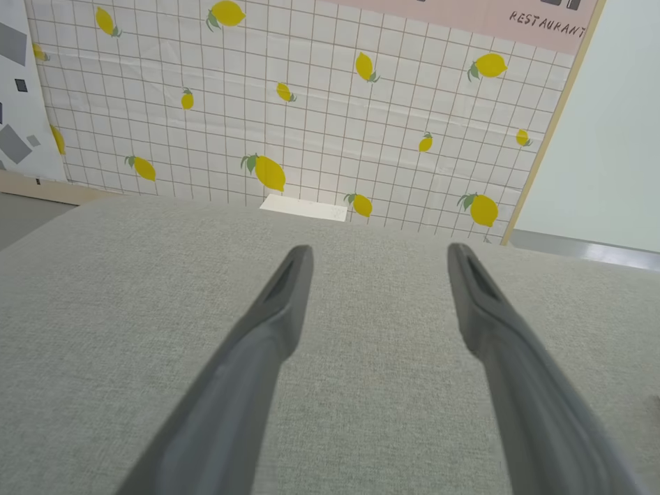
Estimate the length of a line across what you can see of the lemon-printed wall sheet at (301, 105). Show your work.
True size ≈ 124.0 cm
Edge pixels: (39, 70), (543, 139)
Size in the image = √((543 − 39)² + (139 − 70)²) = 509 px
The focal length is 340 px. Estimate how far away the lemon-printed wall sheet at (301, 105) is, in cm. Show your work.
Distance = focal length × true size ÷ size in the image = 340 × 124.0 ÷ 509 = 82.8 cm
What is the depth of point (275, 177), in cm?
90.8
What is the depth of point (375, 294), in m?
0.298
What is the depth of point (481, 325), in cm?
7.8
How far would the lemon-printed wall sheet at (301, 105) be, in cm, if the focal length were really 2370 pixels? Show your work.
Distance = focal length × true size ÷ size in the image = 2370 × 124.0 ÷ 509 = 577.4 cm
